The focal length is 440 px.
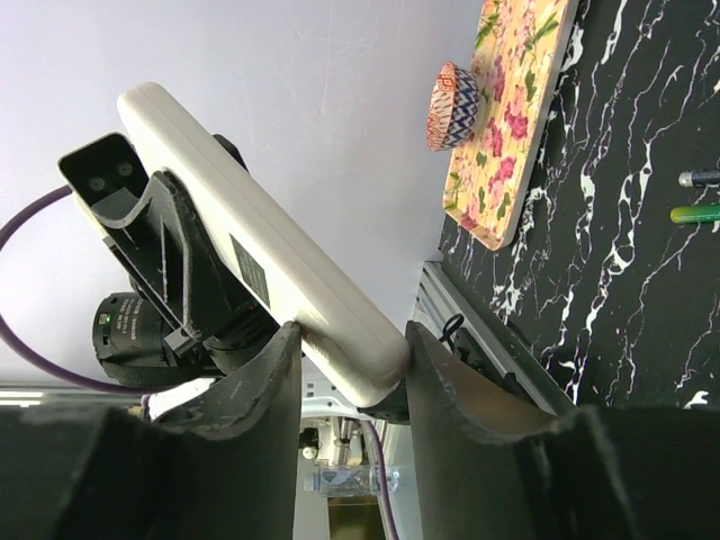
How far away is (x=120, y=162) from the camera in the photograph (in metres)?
0.265

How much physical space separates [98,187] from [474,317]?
46.2 centimetres

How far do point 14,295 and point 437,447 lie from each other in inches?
34.12

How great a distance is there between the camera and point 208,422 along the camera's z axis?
0.222ft

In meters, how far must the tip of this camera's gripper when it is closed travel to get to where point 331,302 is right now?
0.030

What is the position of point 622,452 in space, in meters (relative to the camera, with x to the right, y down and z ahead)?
(0.019, 0.013, 0.033)

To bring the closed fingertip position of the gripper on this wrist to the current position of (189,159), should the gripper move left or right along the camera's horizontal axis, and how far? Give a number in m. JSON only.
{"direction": "left", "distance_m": 0.053}

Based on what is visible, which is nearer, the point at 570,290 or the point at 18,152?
the point at 570,290

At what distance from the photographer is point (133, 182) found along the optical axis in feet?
0.878

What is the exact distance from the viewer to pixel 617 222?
0.347 metres

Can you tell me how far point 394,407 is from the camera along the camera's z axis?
0.458 m

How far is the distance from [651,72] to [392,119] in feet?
1.332

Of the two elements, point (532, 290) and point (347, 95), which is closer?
point (532, 290)

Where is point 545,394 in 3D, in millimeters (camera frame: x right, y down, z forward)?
(177, 117, 429)

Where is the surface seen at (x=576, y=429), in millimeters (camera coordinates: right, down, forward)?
(19, 13, 38)

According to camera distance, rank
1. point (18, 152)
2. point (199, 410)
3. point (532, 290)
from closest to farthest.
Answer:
point (199, 410) → point (532, 290) → point (18, 152)

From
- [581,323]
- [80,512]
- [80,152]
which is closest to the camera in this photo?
[80,512]

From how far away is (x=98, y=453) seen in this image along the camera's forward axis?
3.5 cm

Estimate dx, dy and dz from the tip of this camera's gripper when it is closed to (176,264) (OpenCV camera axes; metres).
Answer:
(-0.081, -0.024, 0.044)

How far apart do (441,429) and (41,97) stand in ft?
2.464

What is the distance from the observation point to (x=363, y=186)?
2.356 ft

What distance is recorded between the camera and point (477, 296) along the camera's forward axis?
0.587 m

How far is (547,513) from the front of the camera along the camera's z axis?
4.4cm

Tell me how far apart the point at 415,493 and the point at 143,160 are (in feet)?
2.415

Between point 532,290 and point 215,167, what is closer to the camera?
point 215,167

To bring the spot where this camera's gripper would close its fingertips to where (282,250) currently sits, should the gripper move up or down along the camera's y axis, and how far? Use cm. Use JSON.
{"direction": "up", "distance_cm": 2.6}

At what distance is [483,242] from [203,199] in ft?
1.448
